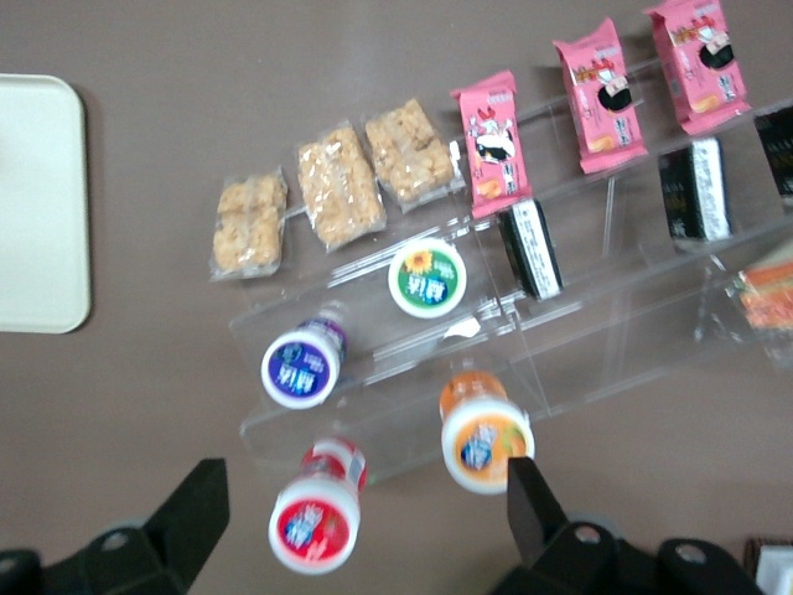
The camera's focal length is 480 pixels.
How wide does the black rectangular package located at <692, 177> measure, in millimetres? The true width of the black rectangular package located at <692, 177> is 45 millimeters.
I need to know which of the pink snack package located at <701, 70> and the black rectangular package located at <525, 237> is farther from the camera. Checking the pink snack package located at <701, 70> against the black rectangular package located at <525, 237>, the farther from the camera turns out to be the pink snack package.
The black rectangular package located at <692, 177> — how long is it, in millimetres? The length of the black rectangular package located at <692, 177> is about 69 millimeters.
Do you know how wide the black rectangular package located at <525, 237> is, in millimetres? Measured across, the black rectangular package located at <525, 237> comes to 33 millimeters.
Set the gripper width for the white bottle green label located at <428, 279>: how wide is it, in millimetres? Width-wise, the white bottle green label located at <428, 279> comes in at 42 millimeters.
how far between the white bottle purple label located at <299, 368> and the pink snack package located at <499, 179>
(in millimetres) The real-world distance between the white bottle purple label located at <299, 368> and the pink snack package located at <499, 179> is approximately 243 millimeters.
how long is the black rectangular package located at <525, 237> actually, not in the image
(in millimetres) Measured along its longest side, the black rectangular package located at <525, 237> is about 75 millimeters.
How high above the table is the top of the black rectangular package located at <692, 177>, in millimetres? The top of the black rectangular package located at <692, 177> is 143 millimeters above the table.
